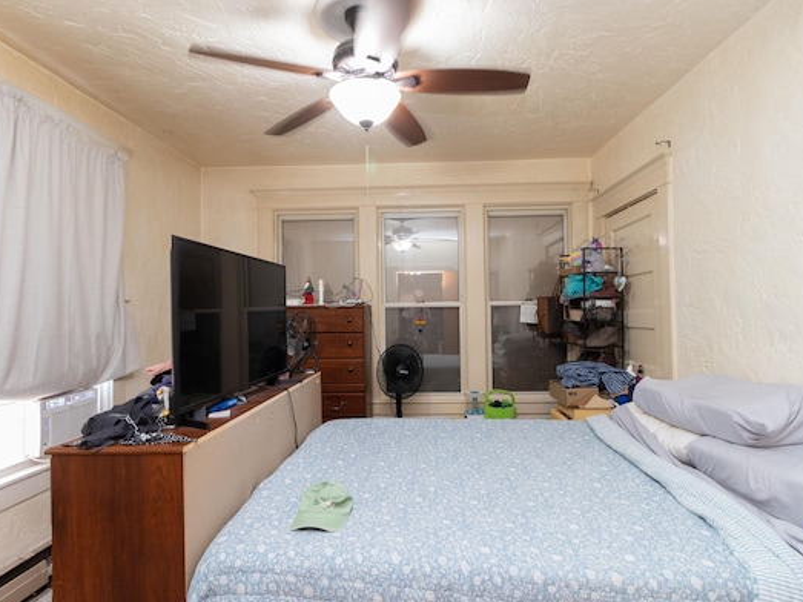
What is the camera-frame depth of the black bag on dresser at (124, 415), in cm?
127.7
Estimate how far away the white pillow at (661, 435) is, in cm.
162.0
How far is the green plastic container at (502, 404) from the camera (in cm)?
321.7
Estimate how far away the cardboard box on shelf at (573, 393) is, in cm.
262.3
